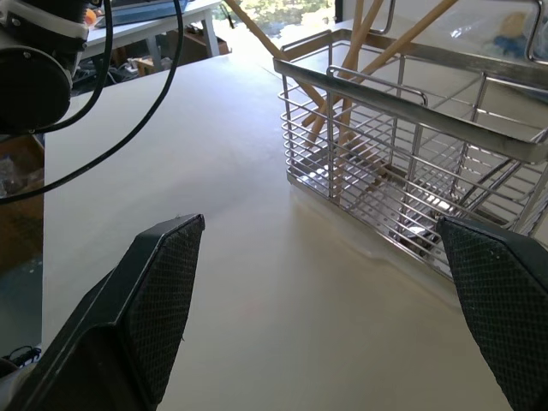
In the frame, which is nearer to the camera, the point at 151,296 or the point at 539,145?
the point at 151,296

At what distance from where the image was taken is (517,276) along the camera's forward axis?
68 millimetres

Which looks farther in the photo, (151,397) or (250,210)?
(250,210)

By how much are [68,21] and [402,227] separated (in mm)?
305

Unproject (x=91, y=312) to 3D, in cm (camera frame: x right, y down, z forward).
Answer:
(-3.1, 1.9, 5.8)

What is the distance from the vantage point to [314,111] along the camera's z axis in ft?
0.923

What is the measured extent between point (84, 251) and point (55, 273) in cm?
3.2

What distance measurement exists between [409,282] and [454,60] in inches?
6.46

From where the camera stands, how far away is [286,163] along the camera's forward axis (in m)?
0.366

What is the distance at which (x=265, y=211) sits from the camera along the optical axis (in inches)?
13.62

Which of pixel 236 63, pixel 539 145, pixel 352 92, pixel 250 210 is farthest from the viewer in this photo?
pixel 236 63

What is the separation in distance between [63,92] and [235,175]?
0.192 m

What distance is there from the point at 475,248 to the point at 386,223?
22.7cm

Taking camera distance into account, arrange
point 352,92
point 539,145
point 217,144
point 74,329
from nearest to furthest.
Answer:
point 74,329 → point 539,145 → point 352,92 → point 217,144

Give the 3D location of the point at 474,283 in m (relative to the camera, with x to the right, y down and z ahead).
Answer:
(0.051, 0.019, 0.082)

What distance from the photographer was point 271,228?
0.328 metres

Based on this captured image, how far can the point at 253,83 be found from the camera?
597 millimetres

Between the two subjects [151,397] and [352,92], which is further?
[352,92]

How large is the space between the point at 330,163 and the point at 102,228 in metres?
0.249

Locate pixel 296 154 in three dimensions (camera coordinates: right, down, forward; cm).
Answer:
(3.1, -5.7, 37.6)

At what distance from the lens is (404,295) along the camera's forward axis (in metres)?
0.253

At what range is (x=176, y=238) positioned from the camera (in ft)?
0.267

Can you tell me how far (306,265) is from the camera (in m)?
0.289
